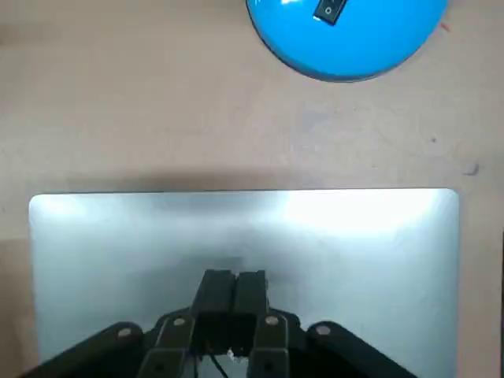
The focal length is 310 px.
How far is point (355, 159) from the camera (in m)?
0.218
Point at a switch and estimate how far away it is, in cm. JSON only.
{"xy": [331, 12], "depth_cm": 18.2}
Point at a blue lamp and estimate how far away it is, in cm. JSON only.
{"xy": [329, 39], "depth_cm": 20.3}
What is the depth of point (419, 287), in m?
0.218
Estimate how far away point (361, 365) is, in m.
0.081
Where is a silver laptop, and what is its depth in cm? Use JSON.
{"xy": [365, 260], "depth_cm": 21.7}
